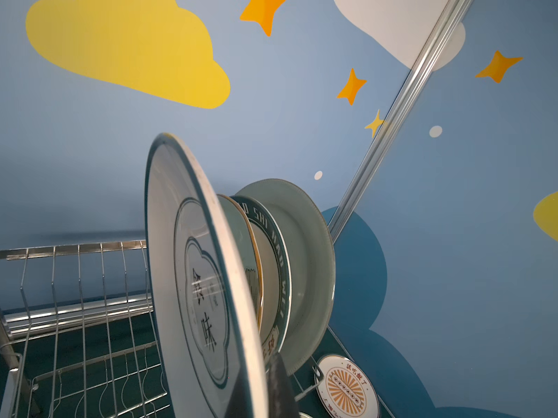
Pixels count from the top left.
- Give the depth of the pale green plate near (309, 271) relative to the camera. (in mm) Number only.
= 219
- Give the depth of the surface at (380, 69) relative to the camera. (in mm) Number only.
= 540
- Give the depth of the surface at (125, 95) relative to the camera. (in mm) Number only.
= 322
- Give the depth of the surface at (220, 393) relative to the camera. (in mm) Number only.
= 129
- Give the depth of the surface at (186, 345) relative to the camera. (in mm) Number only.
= 170
